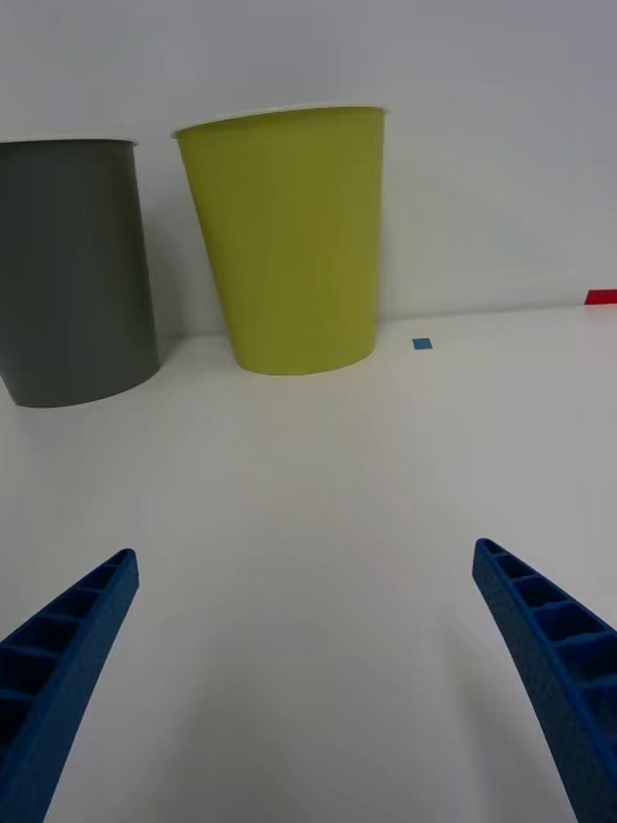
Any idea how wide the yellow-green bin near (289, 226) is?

16.7 cm

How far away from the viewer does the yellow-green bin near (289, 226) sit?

43.6 cm

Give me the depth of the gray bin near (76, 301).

45.6 cm

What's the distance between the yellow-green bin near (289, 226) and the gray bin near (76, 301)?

20.4 cm

